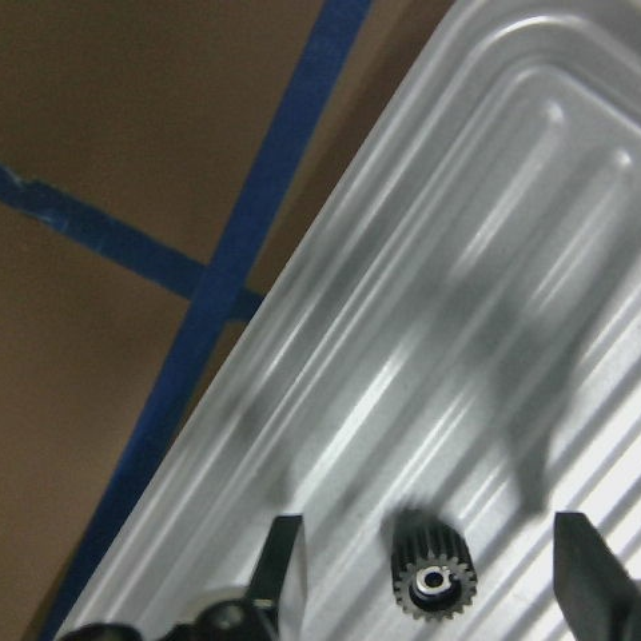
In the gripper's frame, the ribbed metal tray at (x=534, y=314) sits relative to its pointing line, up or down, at 6cm up.
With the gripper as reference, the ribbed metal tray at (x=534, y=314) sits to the right.
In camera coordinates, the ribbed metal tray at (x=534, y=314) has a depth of 15cm.
